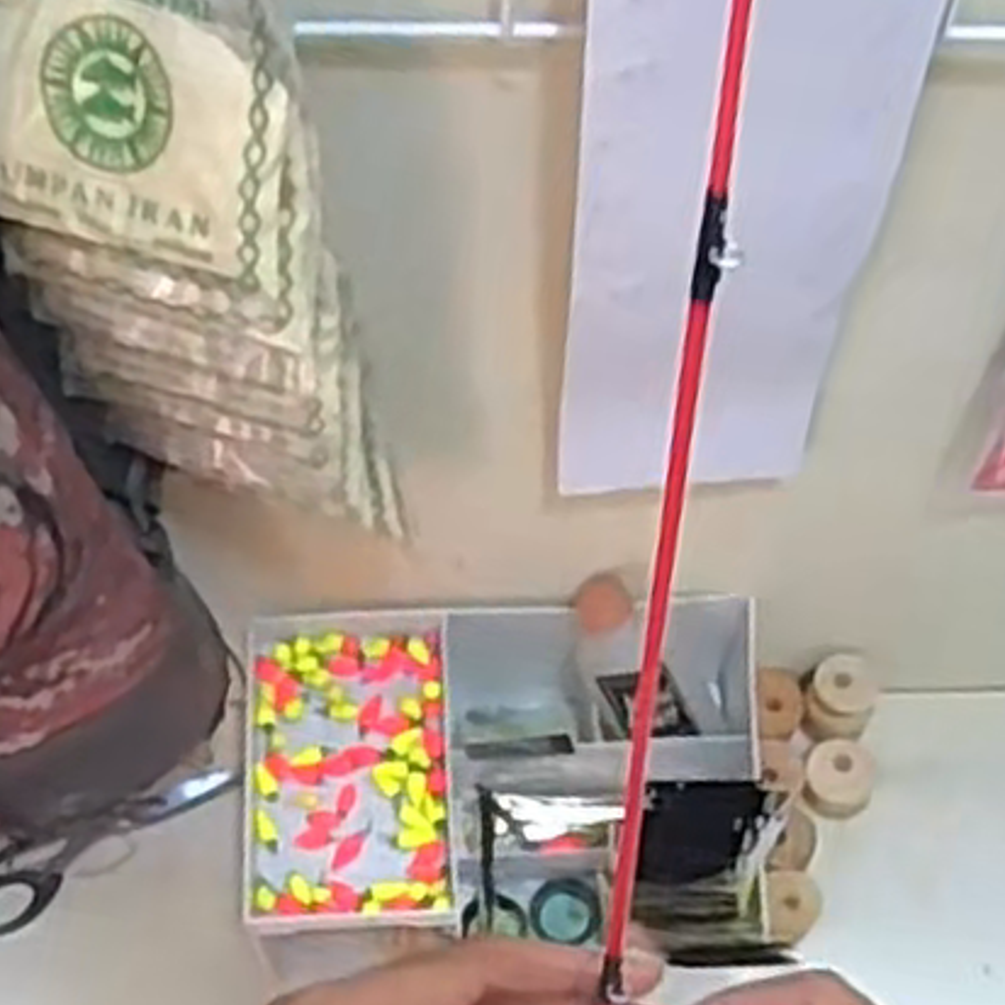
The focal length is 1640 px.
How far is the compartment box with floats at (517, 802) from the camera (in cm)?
74.4
